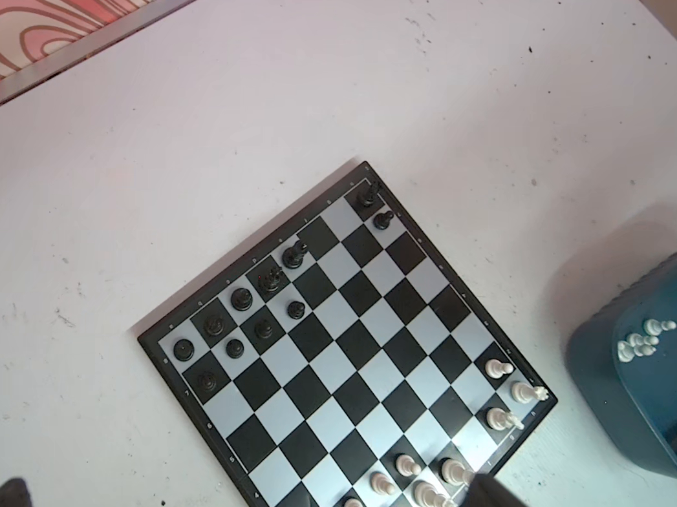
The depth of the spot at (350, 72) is 20in.
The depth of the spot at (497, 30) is 23in.
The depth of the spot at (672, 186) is 24in.
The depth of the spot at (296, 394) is 15in.
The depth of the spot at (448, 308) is 18in.
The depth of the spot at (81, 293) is 14in.
